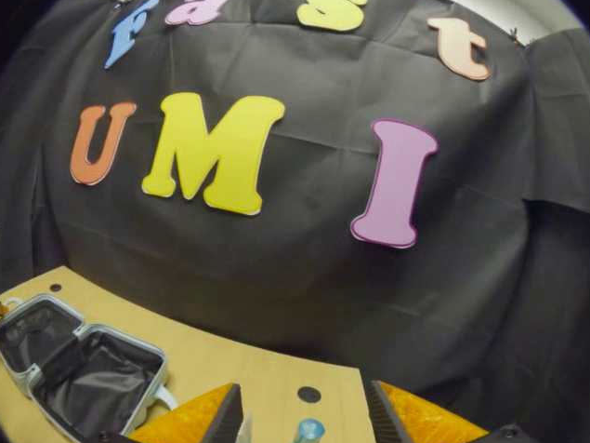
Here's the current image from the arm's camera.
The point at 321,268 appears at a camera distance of 71.6 cm.
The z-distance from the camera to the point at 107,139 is 72.5 cm.
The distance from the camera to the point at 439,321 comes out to 69.5 cm.
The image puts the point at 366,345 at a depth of 72.5 cm.
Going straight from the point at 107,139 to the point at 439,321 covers 107.4 cm.
